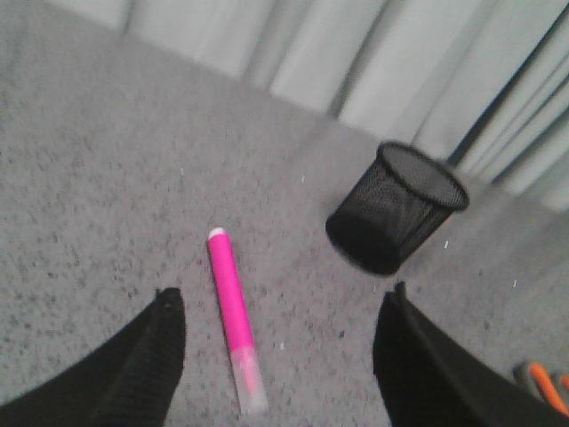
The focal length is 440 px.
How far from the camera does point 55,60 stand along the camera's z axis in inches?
17.06

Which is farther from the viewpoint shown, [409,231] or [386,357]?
[409,231]

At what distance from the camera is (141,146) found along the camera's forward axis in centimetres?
39.1

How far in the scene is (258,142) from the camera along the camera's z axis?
0.491m

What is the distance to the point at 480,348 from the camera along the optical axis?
1.287ft

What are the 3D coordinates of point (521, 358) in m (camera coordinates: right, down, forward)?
(0.218, 0.150, 0.409)

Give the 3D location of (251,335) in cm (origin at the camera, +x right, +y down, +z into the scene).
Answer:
(-2.1, 8.8, 27.8)

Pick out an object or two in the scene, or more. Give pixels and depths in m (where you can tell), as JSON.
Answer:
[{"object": "slim magenta-pink pen", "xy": [233, 330], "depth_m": 0.273}, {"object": "black wire-mesh cup", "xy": [393, 207]}]

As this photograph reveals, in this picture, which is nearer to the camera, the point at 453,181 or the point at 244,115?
the point at 453,181

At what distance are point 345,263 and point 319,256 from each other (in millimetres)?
26

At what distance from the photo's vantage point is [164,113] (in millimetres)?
450

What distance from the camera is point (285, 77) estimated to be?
58.9 cm

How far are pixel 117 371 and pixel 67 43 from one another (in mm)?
484

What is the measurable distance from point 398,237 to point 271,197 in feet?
0.413

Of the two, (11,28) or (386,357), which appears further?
(11,28)

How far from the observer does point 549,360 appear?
1.395ft

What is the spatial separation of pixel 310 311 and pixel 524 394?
26.6 centimetres

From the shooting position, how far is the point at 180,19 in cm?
53.9
